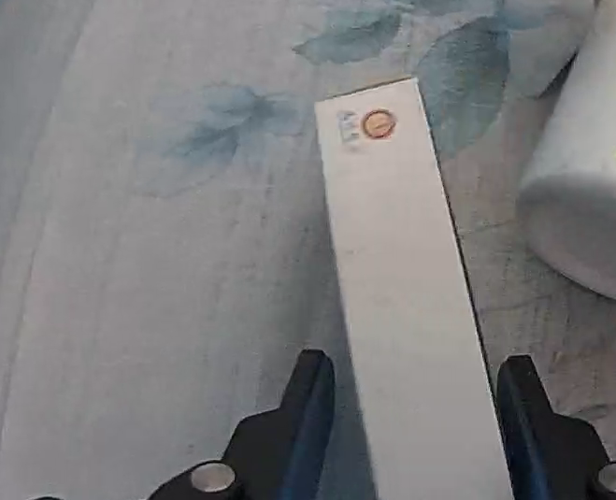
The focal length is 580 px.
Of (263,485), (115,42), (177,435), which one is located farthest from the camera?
(115,42)

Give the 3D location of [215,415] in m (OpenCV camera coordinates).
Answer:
(-0.024, 0.041, 0.137)

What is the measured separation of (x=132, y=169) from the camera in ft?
0.545

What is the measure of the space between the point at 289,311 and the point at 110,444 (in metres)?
0.061

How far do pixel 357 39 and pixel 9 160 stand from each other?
0.124m

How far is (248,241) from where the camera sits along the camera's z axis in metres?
0.150

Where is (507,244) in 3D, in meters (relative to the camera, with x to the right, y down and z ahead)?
(0.049, -0.001, 0.136)

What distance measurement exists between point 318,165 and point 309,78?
0.029 metres

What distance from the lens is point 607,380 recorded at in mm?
121

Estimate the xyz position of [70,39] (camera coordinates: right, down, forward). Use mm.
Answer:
(-91, -75, 191)

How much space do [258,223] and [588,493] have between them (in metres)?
0.106

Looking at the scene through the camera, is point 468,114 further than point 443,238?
Yes

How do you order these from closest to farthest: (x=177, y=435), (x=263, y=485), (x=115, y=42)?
1. (x=263, y=485)
2. (x=177, y=435)
3. (x=115, y=42)

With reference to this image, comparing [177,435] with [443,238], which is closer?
[443,238]

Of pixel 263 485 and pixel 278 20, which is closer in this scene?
pixel 263 485

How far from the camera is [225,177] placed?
0.158 metres

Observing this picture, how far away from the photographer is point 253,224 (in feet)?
0.496

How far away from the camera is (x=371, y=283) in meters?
0.100

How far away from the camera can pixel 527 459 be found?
0.079 metres

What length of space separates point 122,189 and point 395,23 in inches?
3.75

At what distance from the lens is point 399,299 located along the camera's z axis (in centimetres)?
9.7

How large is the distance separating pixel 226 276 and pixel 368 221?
0.057 m

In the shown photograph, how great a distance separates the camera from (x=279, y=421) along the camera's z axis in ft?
0.298
